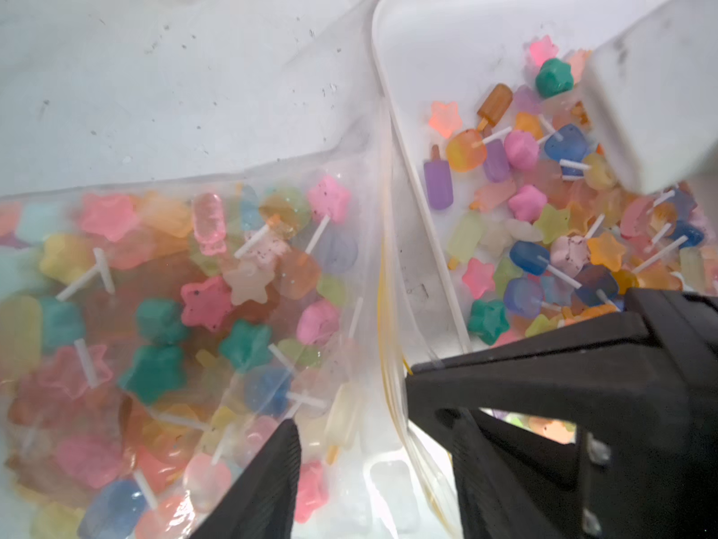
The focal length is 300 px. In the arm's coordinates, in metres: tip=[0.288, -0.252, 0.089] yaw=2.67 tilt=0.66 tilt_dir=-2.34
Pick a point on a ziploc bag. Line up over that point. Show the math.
Ziploc bag: at (164, 307)
Spot straight below the gripper: (354, 387)
Offset right in the image: about -0.085 m
Offset up in the image: about 0.039 m
Image right, in the arm's axes = (cos(yaw), sin(yaw)) = (cos(2.67), sin(2.67)) = (-0.891, 0.454)
Image up, in the arm's axes = (-sin(yaw), cos(yaw)) = (-0.454, -0.891)
Move = offset right * image right + offset up * image up = -0.085 * (-0.891, 0.454) + 0.039 * (-0.454, -0.891) = (0.058, -0.073) m
New position = tip + move = (0.288, -0.252) + (0.058, -0.073) = (0.346, -0.325) m
Distance to move = sqrt(0.058^2 + (-0.073)^2) = 0.093 m
Lined up before moving (within 0.02 m)? 0.093 >= 0.02, so no
